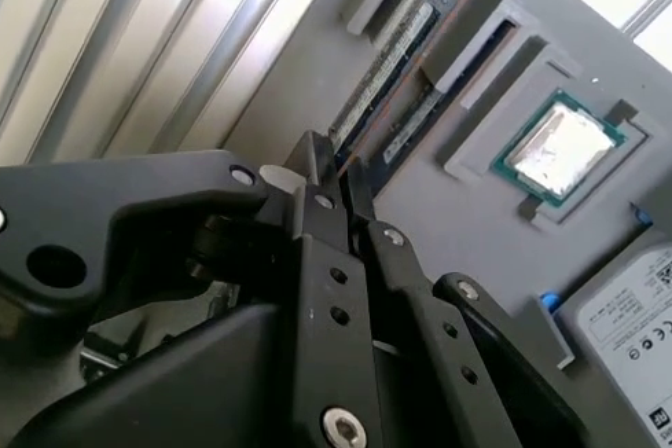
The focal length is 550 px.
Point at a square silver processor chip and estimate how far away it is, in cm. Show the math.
Pixel: (568, 139)
Edges: (530, 182), (590, 116)
Apparent size = √((590 − 530)² + (182 − 116)²) = 89 px
Real size ≈ 3.2 cm
Depth = focal length × real size ÷ apparent size = 550 × 3.2 ÷ 89 = 19.8 cm
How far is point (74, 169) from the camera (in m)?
0.084
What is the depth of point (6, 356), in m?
0.063
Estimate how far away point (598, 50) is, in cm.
19.7
